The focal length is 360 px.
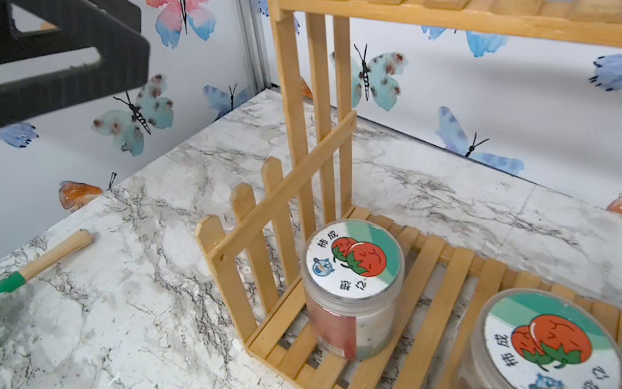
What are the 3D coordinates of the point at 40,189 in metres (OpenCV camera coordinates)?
(-0.421, -0.006, 0.542)

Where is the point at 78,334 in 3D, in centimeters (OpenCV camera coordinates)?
(-25.7, 14.3, 37.9)

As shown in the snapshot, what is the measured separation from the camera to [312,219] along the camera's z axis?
0.375 meters

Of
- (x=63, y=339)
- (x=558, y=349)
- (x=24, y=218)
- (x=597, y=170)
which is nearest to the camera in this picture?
(x=558, y=349)

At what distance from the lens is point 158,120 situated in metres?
0.659

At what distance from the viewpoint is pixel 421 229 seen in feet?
1.477

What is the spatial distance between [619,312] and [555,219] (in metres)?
0.133

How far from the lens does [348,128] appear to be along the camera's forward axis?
0.372 metres

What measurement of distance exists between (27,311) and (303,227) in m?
0.343

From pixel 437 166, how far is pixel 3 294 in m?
0.592

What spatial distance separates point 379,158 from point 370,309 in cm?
32.0

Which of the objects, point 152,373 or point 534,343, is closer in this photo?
point 534,343

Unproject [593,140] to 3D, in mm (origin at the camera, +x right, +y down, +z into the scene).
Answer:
(331, -58, 441)

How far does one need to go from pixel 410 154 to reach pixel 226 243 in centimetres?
37.3

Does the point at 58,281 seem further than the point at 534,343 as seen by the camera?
Yes

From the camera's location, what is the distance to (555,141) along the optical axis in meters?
0.468

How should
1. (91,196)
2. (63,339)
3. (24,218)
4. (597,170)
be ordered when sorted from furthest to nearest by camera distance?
1. (91,196)
2. (24,218)
3. (597,170)
4. (63,339)

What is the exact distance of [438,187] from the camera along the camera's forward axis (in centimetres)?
49.9

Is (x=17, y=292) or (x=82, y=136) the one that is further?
(x=82, y=136)

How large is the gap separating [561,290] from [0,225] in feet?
2.379

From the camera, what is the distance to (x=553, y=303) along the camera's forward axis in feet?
0.827

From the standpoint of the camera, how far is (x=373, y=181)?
1.695ft

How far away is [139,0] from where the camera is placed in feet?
1.859
